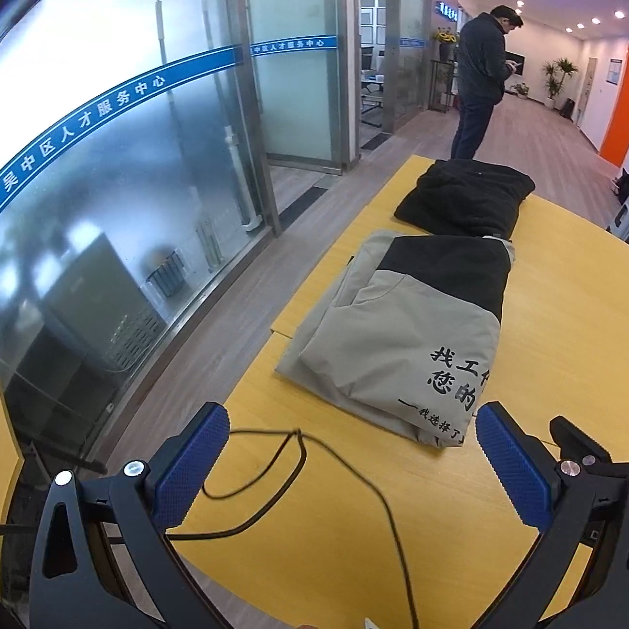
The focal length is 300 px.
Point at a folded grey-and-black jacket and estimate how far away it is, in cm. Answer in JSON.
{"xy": [406, 329], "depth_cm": 43.6}
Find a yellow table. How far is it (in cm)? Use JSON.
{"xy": [585, 315], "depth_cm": 52.8}
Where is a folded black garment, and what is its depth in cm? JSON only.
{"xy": [469, 199], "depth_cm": 60.8}
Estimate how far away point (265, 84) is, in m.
1.834
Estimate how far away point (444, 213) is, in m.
0.623
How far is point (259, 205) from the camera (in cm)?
160.5
